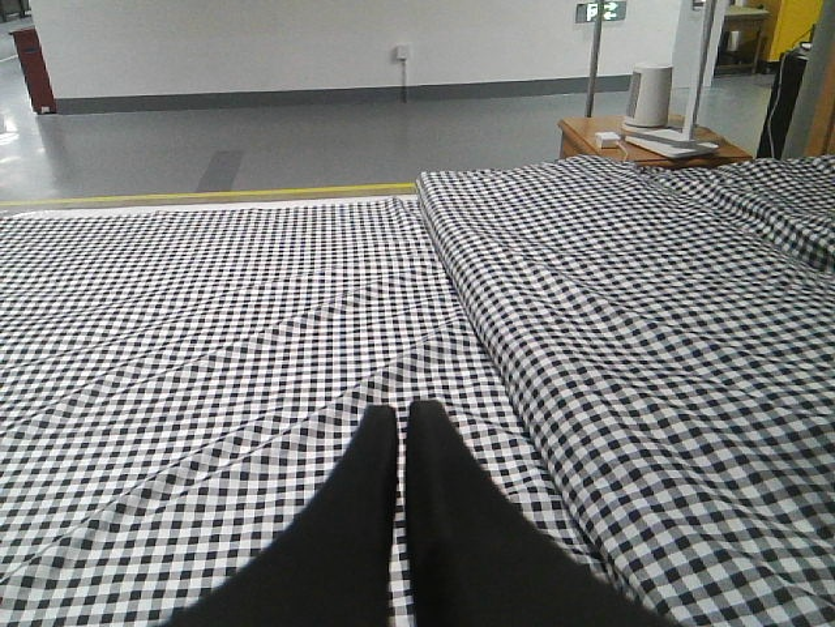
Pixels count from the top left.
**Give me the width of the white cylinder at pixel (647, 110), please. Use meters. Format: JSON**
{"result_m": 0.113}

